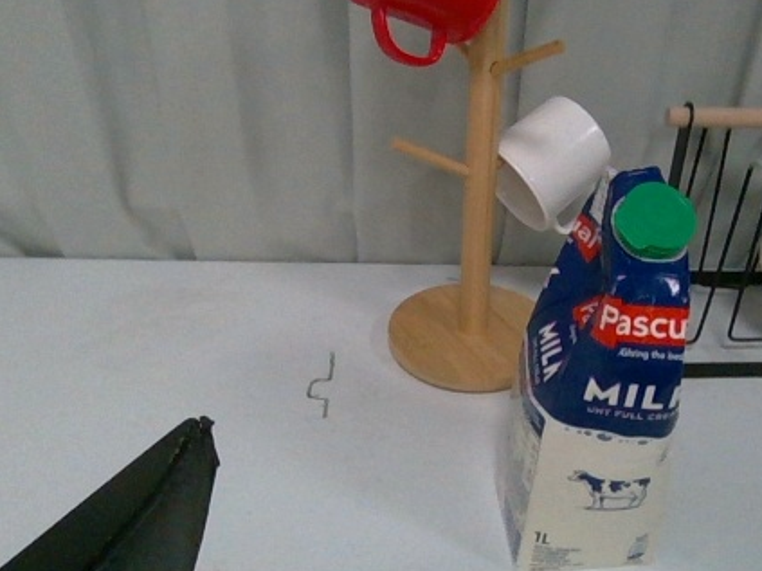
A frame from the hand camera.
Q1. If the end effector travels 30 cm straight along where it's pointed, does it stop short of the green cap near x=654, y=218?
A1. No.

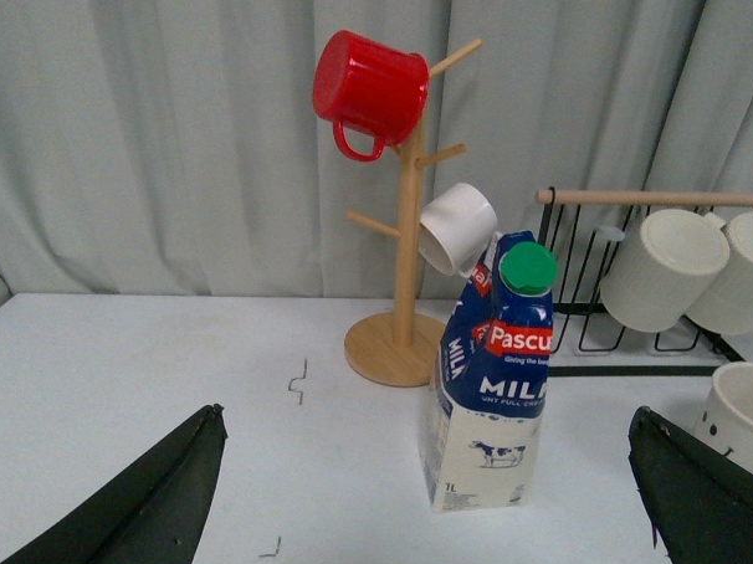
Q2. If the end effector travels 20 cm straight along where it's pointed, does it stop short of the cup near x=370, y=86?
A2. Yes.

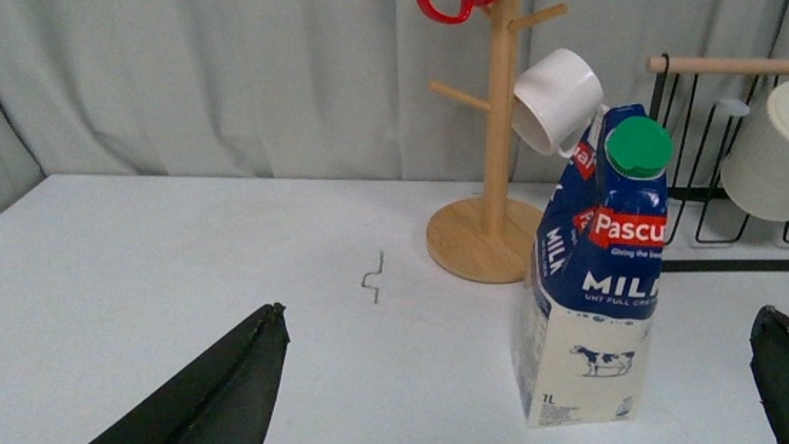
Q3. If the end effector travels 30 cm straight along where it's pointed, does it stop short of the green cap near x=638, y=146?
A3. No.

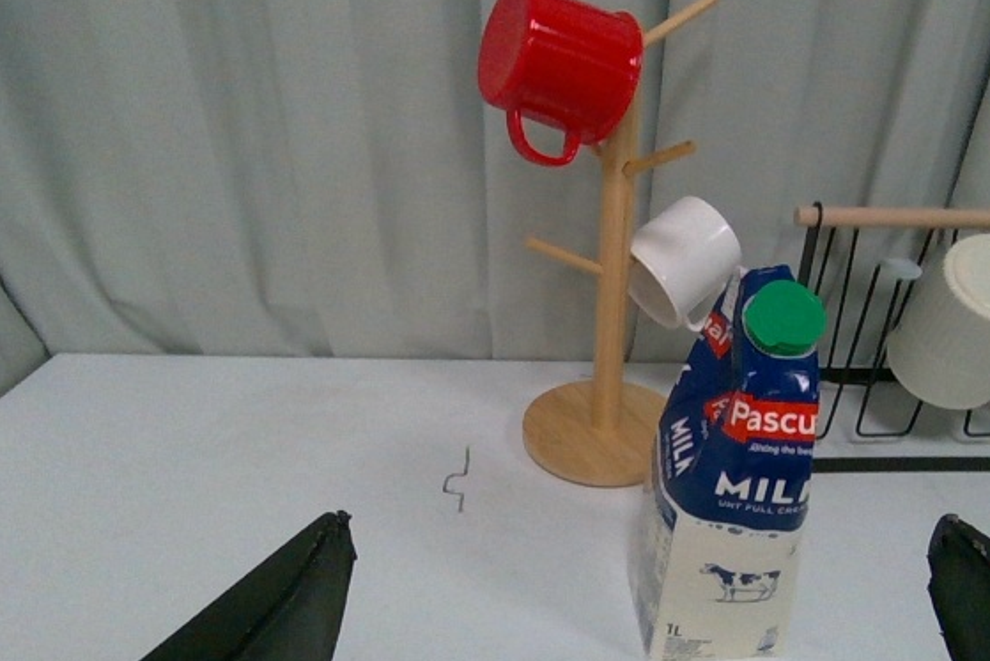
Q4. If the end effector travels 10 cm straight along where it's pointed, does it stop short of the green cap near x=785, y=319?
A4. Yes.

